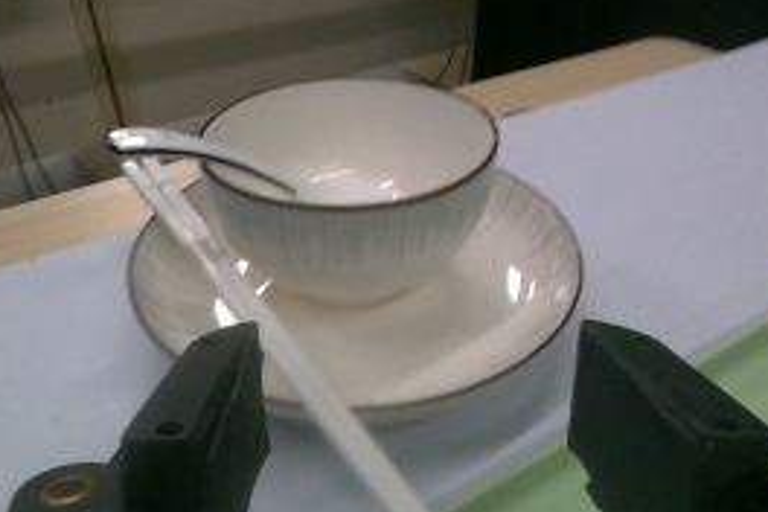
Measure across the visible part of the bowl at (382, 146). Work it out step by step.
Real size ≈ 9.7 cm
Edges: (208, 192), (487, 192)
Size in the image = 487 − 208 = 279 px
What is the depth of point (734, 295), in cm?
27.8
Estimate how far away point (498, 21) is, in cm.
125.1
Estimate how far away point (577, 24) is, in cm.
120.3
